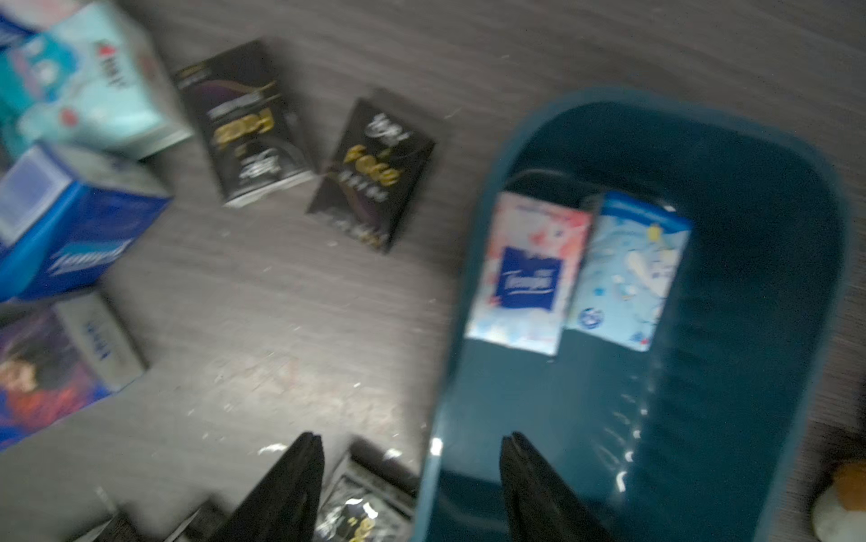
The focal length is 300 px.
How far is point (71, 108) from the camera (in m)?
0.140
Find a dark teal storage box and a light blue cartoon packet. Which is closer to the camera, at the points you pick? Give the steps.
Dark teal storage box: pixel (669, 430), depth ≈ 18.3 cm
Light blue cartoon packet: pixel (638, 241), depth ≈ 15.6 cm
Comparison: 15.6 < 18.3
Answer: light blue cartoon packet
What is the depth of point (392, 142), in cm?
15.5
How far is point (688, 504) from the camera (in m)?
0.165
